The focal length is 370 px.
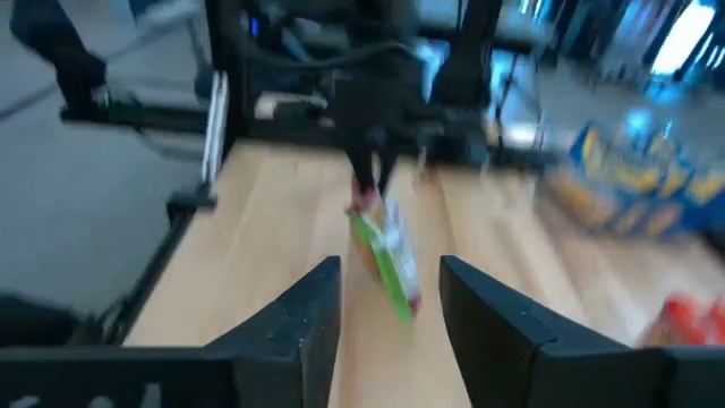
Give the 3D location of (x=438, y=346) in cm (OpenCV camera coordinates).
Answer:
(7.7, 13.6, 35.6)

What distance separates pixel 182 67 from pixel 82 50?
252.0cm

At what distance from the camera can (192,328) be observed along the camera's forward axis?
340 millimetres

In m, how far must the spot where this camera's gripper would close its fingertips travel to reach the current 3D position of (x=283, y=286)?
0.301

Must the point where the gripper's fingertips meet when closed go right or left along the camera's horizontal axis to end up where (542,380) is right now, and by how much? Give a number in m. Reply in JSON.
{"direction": "right", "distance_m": 0.018}

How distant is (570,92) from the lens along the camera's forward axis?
11.220ft

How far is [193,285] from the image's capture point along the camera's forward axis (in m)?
0.377

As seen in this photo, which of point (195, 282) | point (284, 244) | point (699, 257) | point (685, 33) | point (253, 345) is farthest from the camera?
point (685, 33)

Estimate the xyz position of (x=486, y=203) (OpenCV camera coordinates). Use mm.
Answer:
(189, -4, 546)

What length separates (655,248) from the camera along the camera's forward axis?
511mm

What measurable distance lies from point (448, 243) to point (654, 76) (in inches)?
190.01

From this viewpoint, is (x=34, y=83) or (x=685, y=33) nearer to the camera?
(x=34, y=83)

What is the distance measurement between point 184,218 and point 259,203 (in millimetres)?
94

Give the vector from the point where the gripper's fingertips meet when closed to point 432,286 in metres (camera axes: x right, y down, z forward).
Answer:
(0.071, 0.071, 0.303)

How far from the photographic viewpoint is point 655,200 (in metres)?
0.482

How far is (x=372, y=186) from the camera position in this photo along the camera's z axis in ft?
1.118

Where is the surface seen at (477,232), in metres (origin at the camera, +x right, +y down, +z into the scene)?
(0.158, 0.036, 0.492)

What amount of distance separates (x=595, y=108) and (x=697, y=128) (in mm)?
907

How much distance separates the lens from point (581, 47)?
4028 mm

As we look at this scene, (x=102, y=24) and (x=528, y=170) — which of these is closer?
(x=528, y=170)

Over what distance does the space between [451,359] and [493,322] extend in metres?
0.306

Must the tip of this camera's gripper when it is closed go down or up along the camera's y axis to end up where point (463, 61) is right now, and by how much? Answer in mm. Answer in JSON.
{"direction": "up", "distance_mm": 228}

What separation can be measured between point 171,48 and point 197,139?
9.844 feet

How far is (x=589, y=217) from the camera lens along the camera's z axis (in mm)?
509

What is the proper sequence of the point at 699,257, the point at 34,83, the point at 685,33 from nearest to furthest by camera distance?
the point at 699,257 → the point at 34,83 → the point at 685,33

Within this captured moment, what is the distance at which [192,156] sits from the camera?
58.0 centimetres

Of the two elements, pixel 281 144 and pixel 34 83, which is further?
pixel 34 83
